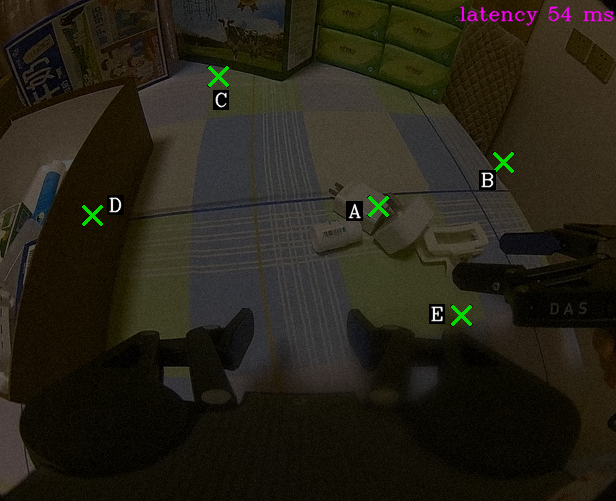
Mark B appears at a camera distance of 79.3 cm.
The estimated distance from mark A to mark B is 84.3 cm.
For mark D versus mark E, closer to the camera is mark D.
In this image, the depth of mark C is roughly 45.6 cm.
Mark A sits 28.8 cm from the camera.
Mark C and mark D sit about 38.2 cm from each other.
